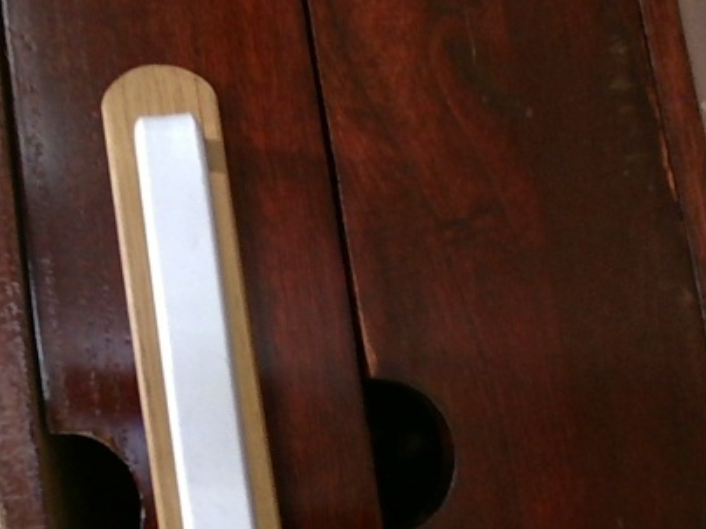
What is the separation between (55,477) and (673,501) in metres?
0.158

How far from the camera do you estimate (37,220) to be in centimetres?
16.0

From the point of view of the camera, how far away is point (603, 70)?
0.196 meters

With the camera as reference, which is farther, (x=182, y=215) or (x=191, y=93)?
(x=191, y=93)

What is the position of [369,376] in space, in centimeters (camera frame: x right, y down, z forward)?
(0.4, 2.8, 17.0)

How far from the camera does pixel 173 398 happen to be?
0.134 meters

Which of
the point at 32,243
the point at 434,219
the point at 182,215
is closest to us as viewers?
the point at 182,215

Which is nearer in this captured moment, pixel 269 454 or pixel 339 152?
pixel 269 454

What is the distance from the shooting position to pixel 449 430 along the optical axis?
172 mm

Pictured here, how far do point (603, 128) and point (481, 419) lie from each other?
8.5 centimetres

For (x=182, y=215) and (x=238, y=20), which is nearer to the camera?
(x=182, y=215)

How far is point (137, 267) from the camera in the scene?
0.521 ft

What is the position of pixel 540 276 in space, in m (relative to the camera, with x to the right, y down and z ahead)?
(0.049, 0.004, 0.183)

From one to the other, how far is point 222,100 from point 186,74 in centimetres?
1.1

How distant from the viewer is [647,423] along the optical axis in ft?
0.600

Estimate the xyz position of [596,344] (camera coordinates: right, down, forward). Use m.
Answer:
(0.063, 0.021, 0.183)

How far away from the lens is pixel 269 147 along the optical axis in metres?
0.174

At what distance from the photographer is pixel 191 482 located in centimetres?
13.2

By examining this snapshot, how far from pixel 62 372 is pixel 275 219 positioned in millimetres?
64

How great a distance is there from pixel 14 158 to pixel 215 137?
0.164 ft

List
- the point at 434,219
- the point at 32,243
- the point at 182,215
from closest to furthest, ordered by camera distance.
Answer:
the point at 182,215, the point at 32,243, the point at 434,219

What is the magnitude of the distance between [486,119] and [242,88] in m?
0.065

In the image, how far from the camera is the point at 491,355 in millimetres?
177
